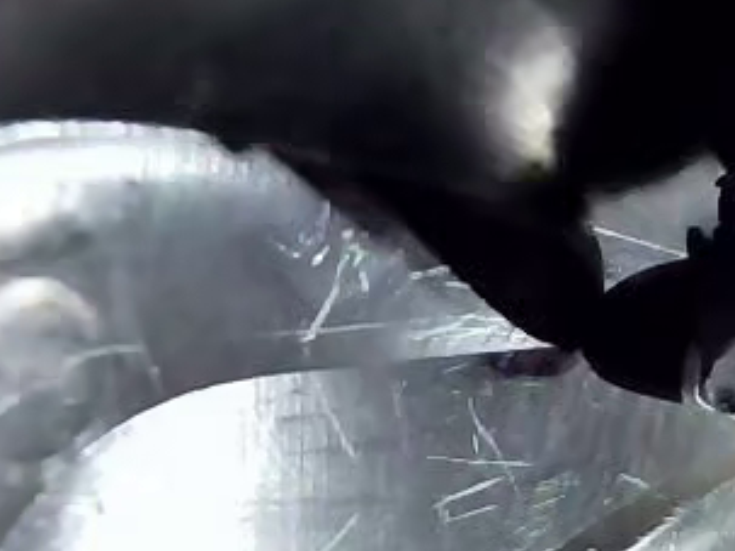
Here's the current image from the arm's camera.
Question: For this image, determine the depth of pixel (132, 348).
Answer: 7.4 centimeters

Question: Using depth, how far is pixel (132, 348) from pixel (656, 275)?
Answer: 5.6 centimeters

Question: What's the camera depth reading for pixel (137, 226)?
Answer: 7.6 centimeters

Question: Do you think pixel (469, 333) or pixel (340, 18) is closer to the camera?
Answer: pixel (340, 18)

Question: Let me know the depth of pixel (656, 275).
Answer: 8.1 centimeters

